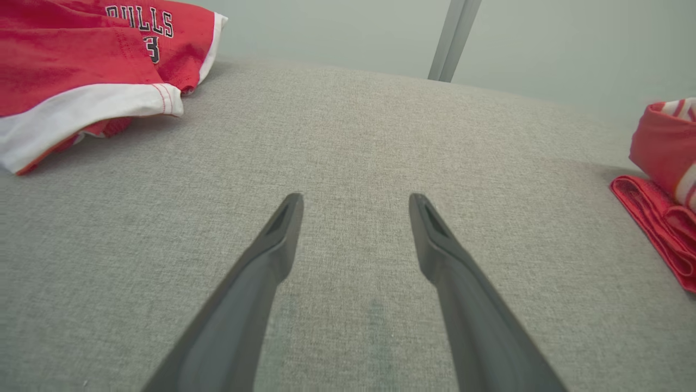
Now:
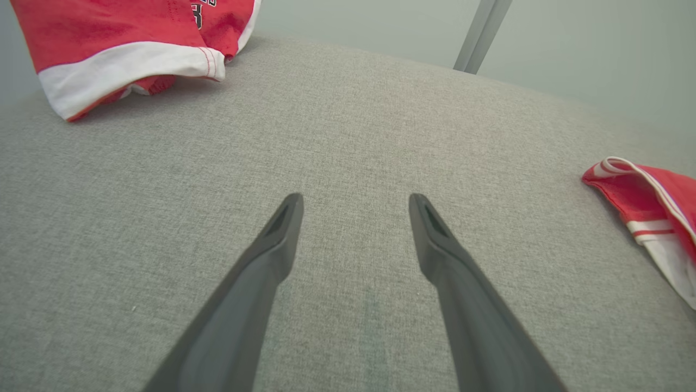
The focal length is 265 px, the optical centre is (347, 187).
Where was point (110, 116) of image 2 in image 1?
[62, 165]
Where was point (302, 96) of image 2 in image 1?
[267, 124]
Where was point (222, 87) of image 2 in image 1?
[182, 121]
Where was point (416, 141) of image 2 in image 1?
[386, 163]
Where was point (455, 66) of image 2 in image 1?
[430, 75]
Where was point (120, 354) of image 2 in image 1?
out of view
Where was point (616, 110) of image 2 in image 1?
[592, 102]
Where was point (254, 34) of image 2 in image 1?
[218, 60]
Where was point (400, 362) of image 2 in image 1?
out of view
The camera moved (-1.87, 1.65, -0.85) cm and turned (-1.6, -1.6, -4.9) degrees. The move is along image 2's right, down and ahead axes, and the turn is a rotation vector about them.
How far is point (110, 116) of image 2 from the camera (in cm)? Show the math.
In image 1: (62, 165)
Lens distortion: too large to triangulate
Depth by eye ≈ 20.5 cm
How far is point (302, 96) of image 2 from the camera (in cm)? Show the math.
In image 1: (267, 124)
Lens distortion: small
With the camera's turn undone = (267, 124) rotated by (1.6, 1.6, 4.9) degrees = (280, 110)
Parallax in x = 280 - 302 = -22 px
Pixels from centre = 280 - 347 = -67 px
Depth = (focal length · move right - pixels from centre · move ahead) / parallax = (265 · (-1.87) - (-67) · (-0.85)) / (-22) = (-495.55 - 56.95) / (-22) = -552.5 / (-22) = 25.1 cm
